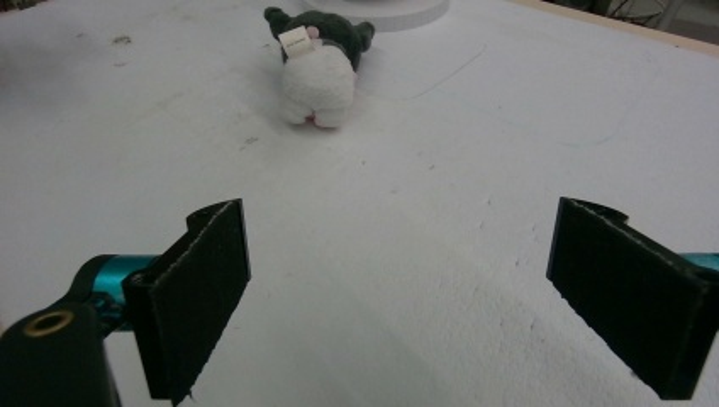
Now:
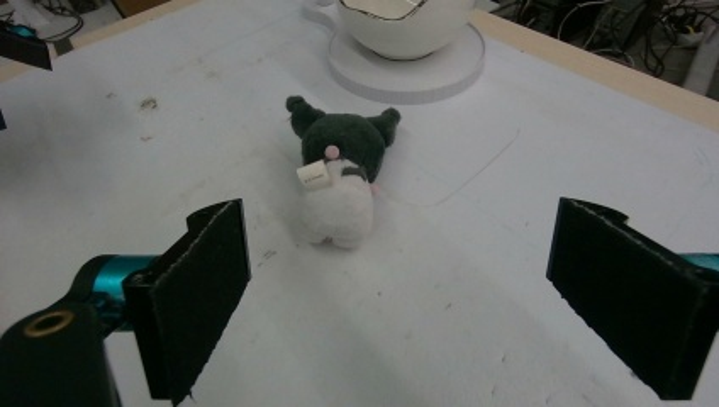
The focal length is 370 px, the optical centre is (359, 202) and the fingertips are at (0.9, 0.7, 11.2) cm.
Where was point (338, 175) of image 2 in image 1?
[319, 44]
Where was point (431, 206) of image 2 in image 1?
[409, 98]
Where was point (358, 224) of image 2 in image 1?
[340, 88]
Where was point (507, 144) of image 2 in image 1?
[476, 55]
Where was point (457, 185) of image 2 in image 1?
[431, 84]
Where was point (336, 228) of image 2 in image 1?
[318, 91]
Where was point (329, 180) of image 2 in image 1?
[311, 45]
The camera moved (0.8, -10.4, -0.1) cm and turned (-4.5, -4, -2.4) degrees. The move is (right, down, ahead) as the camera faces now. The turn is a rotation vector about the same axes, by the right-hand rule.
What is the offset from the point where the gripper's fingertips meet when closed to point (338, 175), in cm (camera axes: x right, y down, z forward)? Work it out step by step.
Match in image 1: (319, 44)
Lens distortion: small
Without the rotation = (319, 44) rotated by (4.5, 4, 2.4) degrees = (351, 8)
Disparity in y = 8 - 175 = -167 px
Pixels from centre = 8 - 202 = -194 px
Depth = (focal length × move down - pixels from centre × move ahead) / disparity = (370 × (-10.4) - (-194) × (-0.1)) / (-167) = (-3848 - 19.4) / (-167) = -3867.4 / (-167) = 23.2 cm
Right of the camera = (x - centre x) × depth / focal length = (338 - 359) × 23.2 / 370 = -1.3 cm
Down from the camera = (y - centre y) × depth / focal length = (175 - 202) × 23.2 / 370 = -1.7 cm
From the fingertips = (right, down, depth) - fingertips = (-1.3, -1.7, 23.2) - (0.9, 0.7, 11.2) = (-2.2, -2.4, 12.0) cm
Is that point where the fingertips would close? no
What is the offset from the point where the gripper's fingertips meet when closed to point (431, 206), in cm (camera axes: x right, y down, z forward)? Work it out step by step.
Match in image 1: (409, 98)
Lens distortion: small
Without the rotation = (409, 98) rotated by (4.5, 4, 2.4) degrees = (442, 67)
Disparity in y = 67 - 206 = -139 px
Pixels from centre = 67 - 202 = -135 px
Depth = (focal length × move down - pixels from centre × move ahead) / disparity = (370 × (-10.4) - (-135) × (-0.1)) / (-139) = (-3848 - 13.5) / (-139) = -3861.5 / (-139) = 27.8 cm
Right of the camera = (x - centre x) × depth / focal length = (431 - 359) × 27.8 / 370 = 5.4 cm
Down from the camera = (y - centre y) × depth / focal length = (206 - 202) × 27.8 / 370 = 0.3 cm
From the fingertips = (right, down, depth) - fingertips = (5.4, 0.3, 27.8) - (0.9, 0.7, 11.2) = (4.5, -0.4, 16.6) cm
Is that point where the fingertips would close? no
